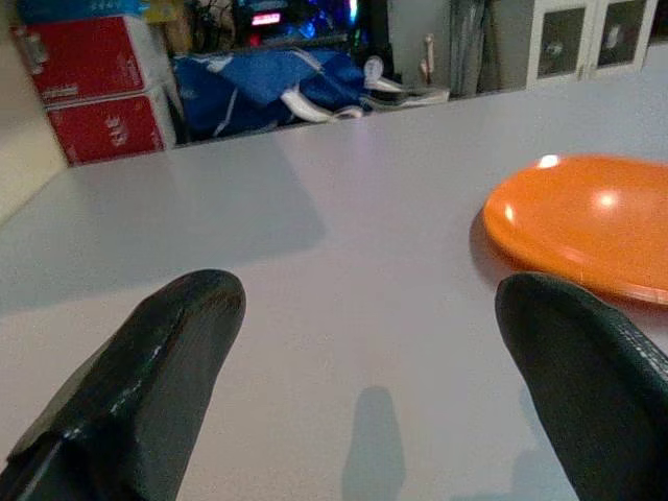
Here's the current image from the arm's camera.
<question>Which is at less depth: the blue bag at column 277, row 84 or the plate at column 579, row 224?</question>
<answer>plate</answer>
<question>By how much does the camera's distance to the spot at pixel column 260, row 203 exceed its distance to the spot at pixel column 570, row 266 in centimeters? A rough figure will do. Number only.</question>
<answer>18</answer>
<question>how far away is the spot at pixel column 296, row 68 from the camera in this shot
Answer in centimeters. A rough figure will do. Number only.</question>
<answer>83</answer>
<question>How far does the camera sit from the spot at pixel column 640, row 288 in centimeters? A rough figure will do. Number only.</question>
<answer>24</answer>
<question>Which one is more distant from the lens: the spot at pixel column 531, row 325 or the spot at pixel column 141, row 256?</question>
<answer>spot at pixel column 141, row 256</answer>
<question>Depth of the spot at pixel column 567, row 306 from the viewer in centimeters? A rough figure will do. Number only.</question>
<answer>8</answer>
